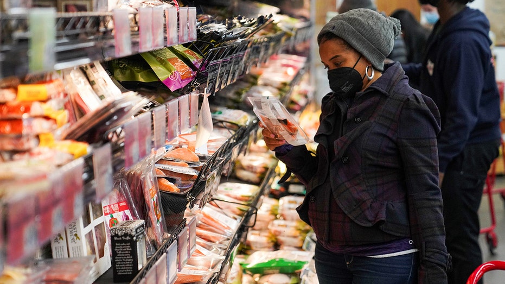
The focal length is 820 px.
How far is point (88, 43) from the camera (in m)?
1.543
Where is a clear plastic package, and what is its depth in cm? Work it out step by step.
Position in the image: (279, 120)
Opposite edges: (249, 97), (306, 143)
Span in pixels = sqrt((306 - 249)^2 + (143 - 97)^2) = 73 px
Physical span ≈ 21.7 cm
Depth = focal length * physical span / span in pixels = 820 * 21.7 / 73 = 243.8 cm
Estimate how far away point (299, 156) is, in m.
2.515
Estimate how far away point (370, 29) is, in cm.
233.0
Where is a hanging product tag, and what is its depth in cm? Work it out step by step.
Position in the image: (42, 39)
Opposite edges: (41, 71), (42, 8)
Span in pixels = sqrt((42 - 41)^2 + (71 - 8)^2) = 63 px
Physical span ≈ 10.9 cm
Depth = focal length * physical span / span in pixels = 820 * 10.9 / 63 = 141.9 cm
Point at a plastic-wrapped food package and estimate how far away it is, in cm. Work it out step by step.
Position in the image: (148, 199)
Opposite edges: (139, 162), (159, 246)
Span in pixels = sqrt((159 - 139)^2 + (246 - 162)^2) = 86 px
Physical span ≈ 22.0 cm
Depth = focal length * physical span / span in pixels = 820 * 22.0 / 86 = 209.8 cm
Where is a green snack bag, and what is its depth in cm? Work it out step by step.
Position in the image: (169, 68)
Opposite edges: (144, 52), (188, 83)
Span in pixels = sqrt((188 - 144)^2 + (83 - 52)^2) = 54 px
Physical span ≈ 14.3 cm
Depth = focal length * physical span / span in pixels = 820 * 14.3 / 54 = 217.1 cm
